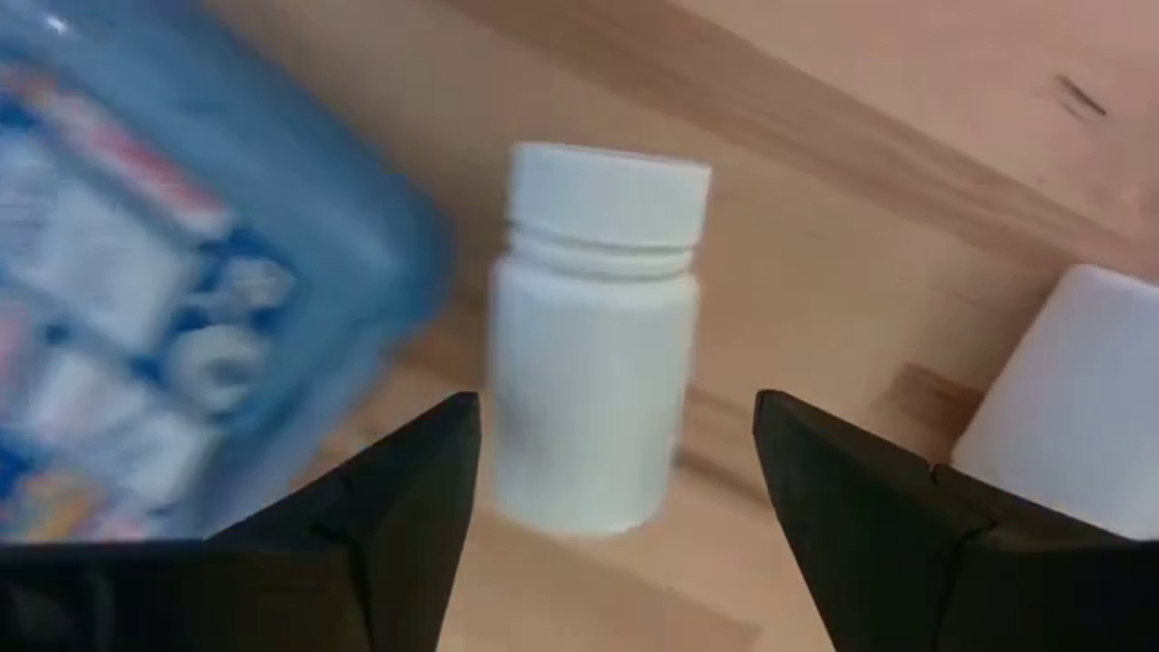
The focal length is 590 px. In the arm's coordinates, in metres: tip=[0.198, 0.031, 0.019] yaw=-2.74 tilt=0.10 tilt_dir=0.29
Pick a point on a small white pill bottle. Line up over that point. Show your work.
Small white pill bottle: pixel (598, 345)
Spot straight below the gripper: (633, 427)
Error right in the picture ~ -0.006 m
Error up in the picture ~ 0.016 m
Picture right, in the arm's axes = (cos(yaw), sin(yaw)) = (cos(-2.74), sin(-2.74)) = (-0.920, -0.391)
Picture up, in the arm's axes = (-sin(yaw), cos(yaw)) = (0.391, -0.920)
Move = error right * picture right + error up * picture up = -0.006 * (-0.920, -0.391) + 0.016 * (0.391, -0.920) = (0.012, -0.012) m
Goal = tip + move = (0.198, 0.031) + (0.012, -0.012) = (0.210, 0.019) m
Length of the move = sqrt(0.012**2 + (-0.012)**2) = 0.017 m
Lined up to begin with (within 0.02 m)? 0.017 < 0.02, so yes
